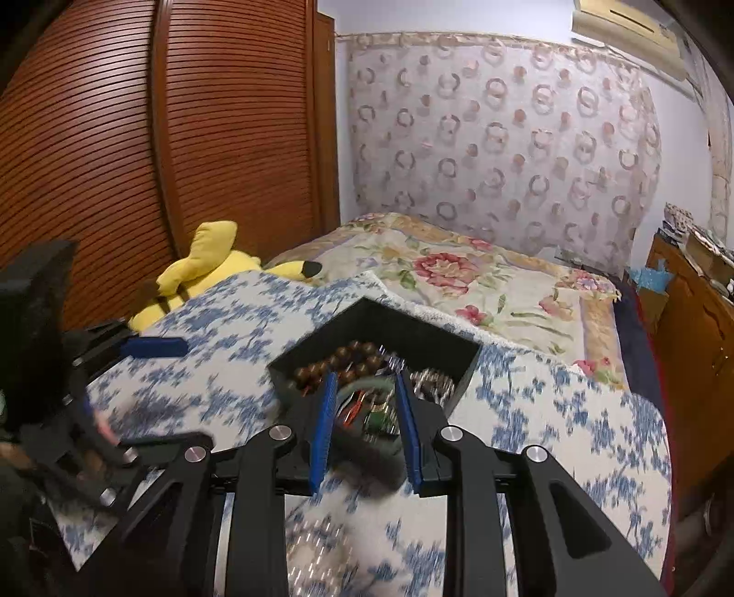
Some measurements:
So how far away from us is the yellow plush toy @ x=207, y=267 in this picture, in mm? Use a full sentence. Measured from the camera, the yellow plush toy @ x=207, y=267 is 598 mm away.
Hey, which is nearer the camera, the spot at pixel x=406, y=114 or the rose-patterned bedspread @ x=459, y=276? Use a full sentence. Of the rose-patterned bedspread @ x=459, y=276 and the spot at pixel x=406, y=114, the one nearer the lens is the rose-patterned bedspread @ x=459, y=276.
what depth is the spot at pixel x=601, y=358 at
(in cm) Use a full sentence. From the viewpoint of this photo, the spot at pixel x=601, y=358 is 60.9 cm away.
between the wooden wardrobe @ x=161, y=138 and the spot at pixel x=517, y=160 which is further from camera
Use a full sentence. Of the wooden wardrobe @ x=161, y=138 and the spot at pixel x=517, y=160, the one farther from the camera is the spot at pixel x=517, y=160.
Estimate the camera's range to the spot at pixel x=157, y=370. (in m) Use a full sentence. The estimated depth of the spot at pixel x=157, y=370 from the camera is 0.270 m.
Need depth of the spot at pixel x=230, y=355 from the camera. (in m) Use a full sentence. Looking through the camera, the spot at pixel x=230, y=355 is about 0.298 m away.
